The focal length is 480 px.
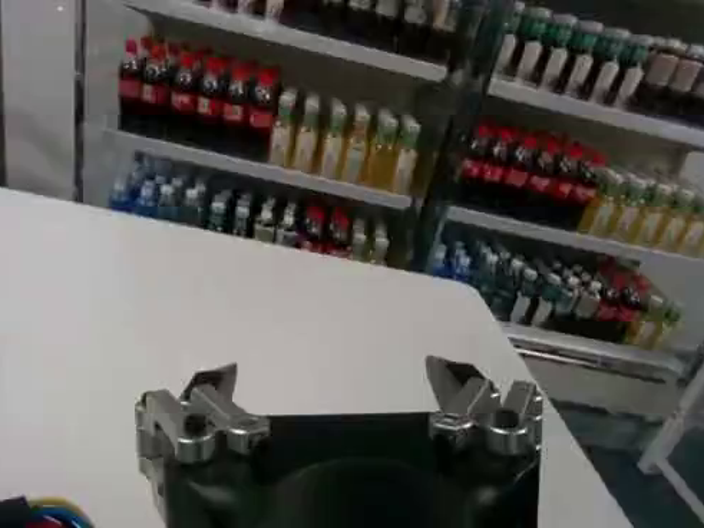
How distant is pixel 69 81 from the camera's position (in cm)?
175.8

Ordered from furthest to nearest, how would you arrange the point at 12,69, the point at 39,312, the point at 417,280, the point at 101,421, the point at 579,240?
the point at 12,69
the point at 579,240
the point at 417,280
the point at 39,312
the point at 101,421

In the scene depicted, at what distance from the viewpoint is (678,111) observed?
4.637ft

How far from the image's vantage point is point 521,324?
1587mm

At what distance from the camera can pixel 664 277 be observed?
6.330ft

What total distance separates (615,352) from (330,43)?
1286 millimetres

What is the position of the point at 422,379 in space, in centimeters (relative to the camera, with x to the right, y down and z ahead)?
(6.8, 11.4, 47.1)

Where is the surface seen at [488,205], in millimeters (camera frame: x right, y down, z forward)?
(407, -173, 1459)

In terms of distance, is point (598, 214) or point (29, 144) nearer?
point (598, 214)

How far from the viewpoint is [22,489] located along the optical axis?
10.30 inches

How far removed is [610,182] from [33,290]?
1487 mm

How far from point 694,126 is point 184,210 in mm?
1478

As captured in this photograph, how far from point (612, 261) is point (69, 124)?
2.123 m

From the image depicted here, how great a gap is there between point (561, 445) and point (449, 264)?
43.60 inches

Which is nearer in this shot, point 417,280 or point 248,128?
point 417,280

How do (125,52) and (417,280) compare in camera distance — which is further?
(125,52)

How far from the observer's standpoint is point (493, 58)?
3.868 feet

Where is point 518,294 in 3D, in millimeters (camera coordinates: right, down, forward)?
(532, 100, 1559)

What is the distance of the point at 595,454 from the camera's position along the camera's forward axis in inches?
64.67

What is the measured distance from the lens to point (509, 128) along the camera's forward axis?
56.29 inches

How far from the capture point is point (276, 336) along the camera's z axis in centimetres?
47.3

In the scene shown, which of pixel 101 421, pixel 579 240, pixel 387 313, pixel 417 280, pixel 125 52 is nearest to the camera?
pixel 101 421

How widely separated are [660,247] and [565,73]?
0.627m
